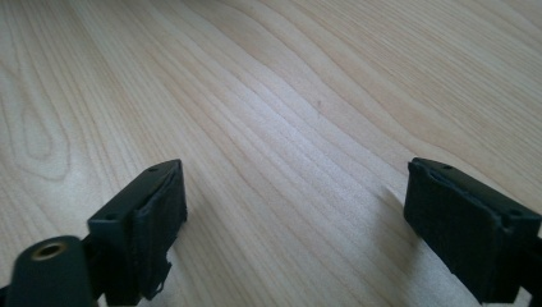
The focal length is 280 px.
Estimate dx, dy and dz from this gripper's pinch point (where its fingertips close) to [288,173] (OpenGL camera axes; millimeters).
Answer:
(-2, -1, 2)

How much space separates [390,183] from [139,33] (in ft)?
0.473

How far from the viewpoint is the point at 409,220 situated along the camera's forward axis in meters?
0.099

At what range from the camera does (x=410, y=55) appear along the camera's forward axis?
0.141 meters

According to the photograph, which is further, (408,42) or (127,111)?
(408,42)

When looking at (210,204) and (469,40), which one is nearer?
(210,204)

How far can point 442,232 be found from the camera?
72 mm

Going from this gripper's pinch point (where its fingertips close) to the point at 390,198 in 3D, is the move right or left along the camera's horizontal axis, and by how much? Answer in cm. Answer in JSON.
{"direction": "right", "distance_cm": 3.7}

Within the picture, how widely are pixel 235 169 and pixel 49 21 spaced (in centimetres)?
14.0

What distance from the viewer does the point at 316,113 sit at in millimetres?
124

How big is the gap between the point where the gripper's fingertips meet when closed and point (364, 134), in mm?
35

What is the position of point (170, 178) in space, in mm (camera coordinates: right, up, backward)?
(-28, -7, -79)

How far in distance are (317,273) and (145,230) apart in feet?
0.192

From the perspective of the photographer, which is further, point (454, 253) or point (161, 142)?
point (161, 142)

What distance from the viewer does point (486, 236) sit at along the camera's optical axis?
0.194 ft

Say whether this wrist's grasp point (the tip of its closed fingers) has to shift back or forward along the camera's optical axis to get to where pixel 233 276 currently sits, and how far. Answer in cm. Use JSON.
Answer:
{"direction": "back", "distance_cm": 2.0}

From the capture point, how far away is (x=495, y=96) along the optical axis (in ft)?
0.423

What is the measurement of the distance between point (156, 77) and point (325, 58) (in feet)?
0.273

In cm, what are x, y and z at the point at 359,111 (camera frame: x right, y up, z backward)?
(4.0, 1.8, -12.4)

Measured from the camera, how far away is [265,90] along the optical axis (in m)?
0.129

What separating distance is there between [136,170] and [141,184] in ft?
0.140

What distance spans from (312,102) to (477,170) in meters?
0.073

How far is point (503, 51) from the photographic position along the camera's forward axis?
5.63 inches

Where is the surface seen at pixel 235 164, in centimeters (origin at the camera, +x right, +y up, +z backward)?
(-1.4, -0.4, -11.2)

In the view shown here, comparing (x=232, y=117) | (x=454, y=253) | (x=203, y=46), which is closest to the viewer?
(x=454, y=253)

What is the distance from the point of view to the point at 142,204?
6.5 centimetres

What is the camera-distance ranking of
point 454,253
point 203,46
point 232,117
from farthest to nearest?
point 203,46, point 232,117, point 454,253
